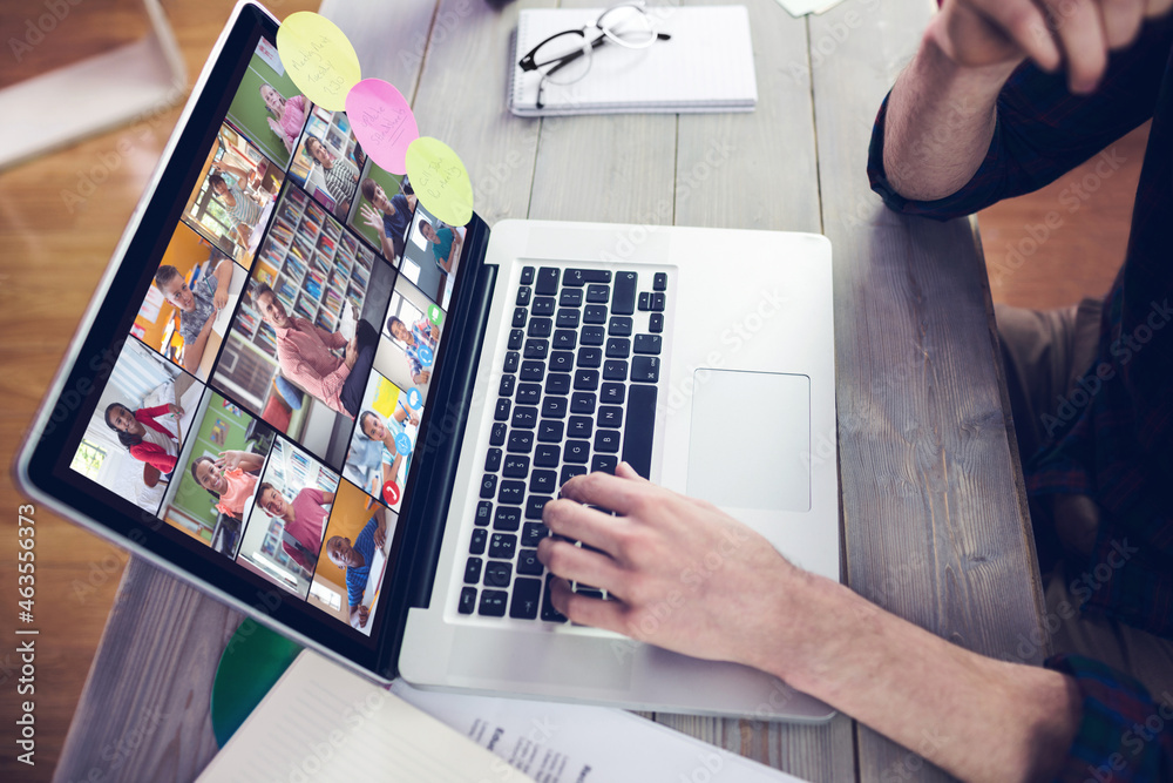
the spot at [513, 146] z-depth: 79.1 centimeters
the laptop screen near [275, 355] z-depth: 51.9 centimeters
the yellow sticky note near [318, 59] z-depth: 55.8 centimeters
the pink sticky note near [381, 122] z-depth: 59.1 centimeters
